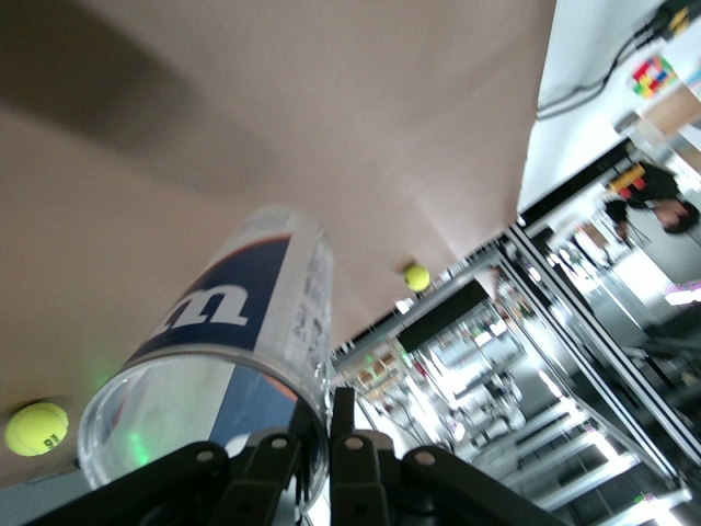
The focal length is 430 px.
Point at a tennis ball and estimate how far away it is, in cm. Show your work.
Location: (37, 427)
Edges: (25, 407), (48, 452)
Size in pixels = sqrt((48 - 25)**2 + (452 - 407)**2) = 51 px
Physical size ~ 6.8 cm
Distance = focal length * physical size / size in pixels = 430 * 6.8 / 51 = 57.3 cm
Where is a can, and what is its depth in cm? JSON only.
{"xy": [237, 355], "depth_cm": 12.7}
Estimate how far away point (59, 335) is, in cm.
47.0
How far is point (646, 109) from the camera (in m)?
1.206
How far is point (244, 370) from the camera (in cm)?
20.9
